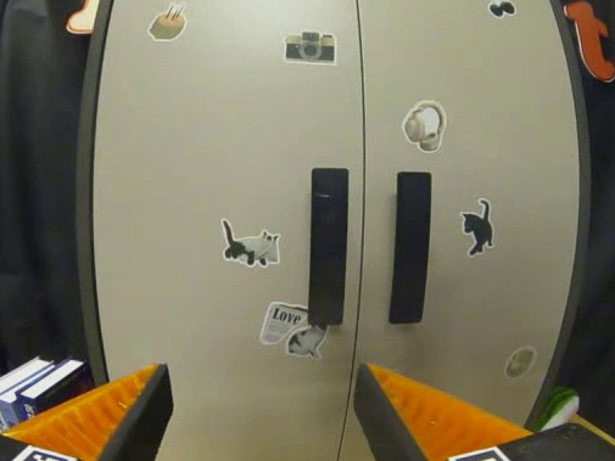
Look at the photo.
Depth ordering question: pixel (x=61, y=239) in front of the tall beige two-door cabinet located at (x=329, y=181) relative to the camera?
no

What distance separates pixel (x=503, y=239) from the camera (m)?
0.356 m

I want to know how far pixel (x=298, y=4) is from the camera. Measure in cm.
30.5 cm

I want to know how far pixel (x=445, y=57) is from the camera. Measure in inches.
12.7 in

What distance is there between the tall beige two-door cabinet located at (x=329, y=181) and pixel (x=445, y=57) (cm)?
18.2 cm

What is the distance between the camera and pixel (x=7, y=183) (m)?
0.578 m

